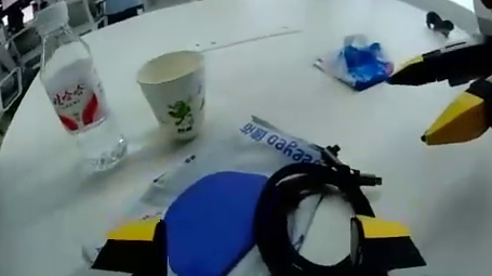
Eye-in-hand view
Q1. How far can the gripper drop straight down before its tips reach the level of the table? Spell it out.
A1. Six centimetres.

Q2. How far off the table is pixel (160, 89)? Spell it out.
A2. Seven centimetres.

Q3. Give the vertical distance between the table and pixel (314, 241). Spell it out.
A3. Zero centimetres.

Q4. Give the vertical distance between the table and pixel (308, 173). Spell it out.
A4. Two centimetres.

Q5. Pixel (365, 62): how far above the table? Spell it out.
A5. Two centimetres.

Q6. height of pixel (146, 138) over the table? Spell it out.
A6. Zero centimetres.

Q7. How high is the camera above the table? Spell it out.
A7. Eighteen centimetres.

